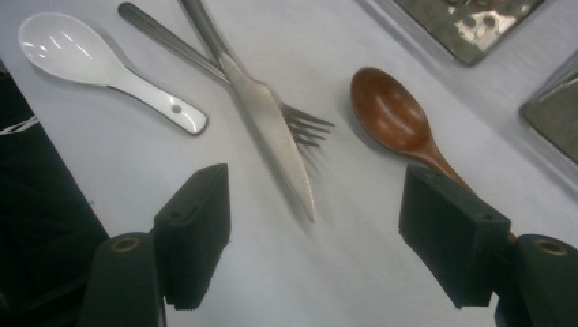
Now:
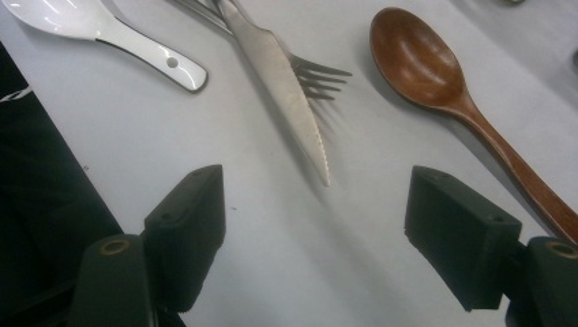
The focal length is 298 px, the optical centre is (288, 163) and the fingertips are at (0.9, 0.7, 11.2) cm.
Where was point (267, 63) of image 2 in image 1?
[261, 111]
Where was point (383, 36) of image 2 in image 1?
[362, 91]
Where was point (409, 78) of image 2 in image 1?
[384, 127]
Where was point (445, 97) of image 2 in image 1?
[414, 144]
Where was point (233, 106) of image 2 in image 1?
[230, 149]
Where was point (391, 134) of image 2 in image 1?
[370, 175]
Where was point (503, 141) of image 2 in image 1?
[463, 182]
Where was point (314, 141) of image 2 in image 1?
[302, 181]
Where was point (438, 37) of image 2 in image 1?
[408, 93]
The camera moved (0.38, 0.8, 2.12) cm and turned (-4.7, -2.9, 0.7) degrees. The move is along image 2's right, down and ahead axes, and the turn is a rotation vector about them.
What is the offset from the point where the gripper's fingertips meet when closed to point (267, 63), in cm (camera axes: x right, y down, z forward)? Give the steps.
Match in image 1: (261, 111)
Lens distortion: small
Corrected for the turn = (261, 111) rotated by (4.7, 2.9, -0.7) degrees = (275, 86)
Disparity in y = 86 - 63 = 23 px
Pixels from centre = 86 - 163 = -77 px
Depth = (focal length * move down - pixels from centre * move ahead) / disparity = (298 * 0.8 - (-77) * 2.12) / 23 = (238.4 - (-163.24)) / 23 = 401.64 / 23 = 17.5 cm
Right of the camera = (x - centre x) * depth / focal length = (267 - 288) * 17.5 / 298 = -1.2 cm
Down from the camera = (y - centre y) * depth / focal length = (63 - 163) * 17.5 / 298 = -5.9 cm
Offset = (right, down, depth) - fingertips = (-1.2, -5.9, 17.5) - (0.9, 0.7, 11.2) = (-2.1, -6.6, 6.3) cm
Between the fingers? no
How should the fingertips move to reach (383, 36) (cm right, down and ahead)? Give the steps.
Match in image 1: (362, 91)
Lens distortion: small
Corrected for the turn = (362, 91) rotated by (4.7, 2.9, -0.7) degrees = (379, 62)
Disparity in y = 62 - 36 = 26 px
Pixels from centre = 62 - 163 = -101 px
Depth = (focal length * move down - pixels from centre * move ahead) / disparity = (298 * 0.8 - (-101) * 2.12) / 26 = (238.4 - (-214.12)) / 26 = 452.52 / 26 = 17.4 cm
Right of the camera = (x - centre x) * depth / focal length = (383 - 288) * 17.4 / 298 = 5.5 cm
Down from the camera = (y - centre y) * depth / focal length = (36 - 163) * 17.4 / 298 = -7.4 cm
Offset = (right, down, depth) - fingertips = (5.5, -7.4, 17.4) - (0.9, 0.7, 11.2) = (4.6, -8.1, 6.2) cm
Between the fingers? no
